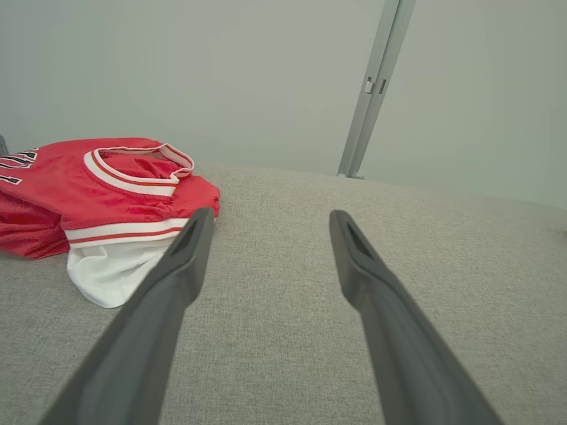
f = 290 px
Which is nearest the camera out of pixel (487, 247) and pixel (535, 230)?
pixel (487, 247)
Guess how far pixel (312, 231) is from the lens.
about 32.9 centimetres
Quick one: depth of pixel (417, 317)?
about 6.7 centimetres
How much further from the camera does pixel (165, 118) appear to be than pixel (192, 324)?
about 47.2 centimetres
